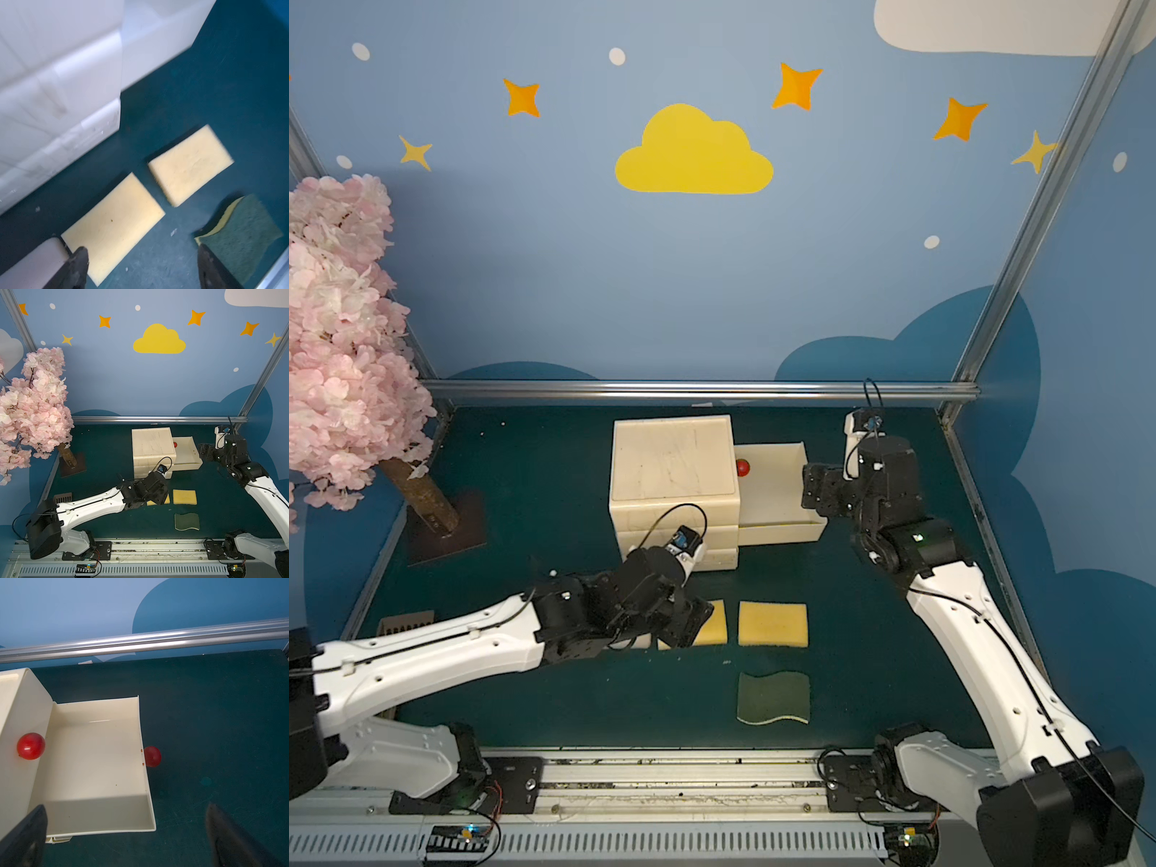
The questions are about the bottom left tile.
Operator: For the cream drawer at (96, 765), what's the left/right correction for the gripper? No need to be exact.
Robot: Around 5 centimetres to the left.
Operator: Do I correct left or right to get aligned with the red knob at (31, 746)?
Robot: Left, that's it.
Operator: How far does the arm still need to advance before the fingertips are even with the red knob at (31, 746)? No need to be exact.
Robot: 12 centimetres or so.
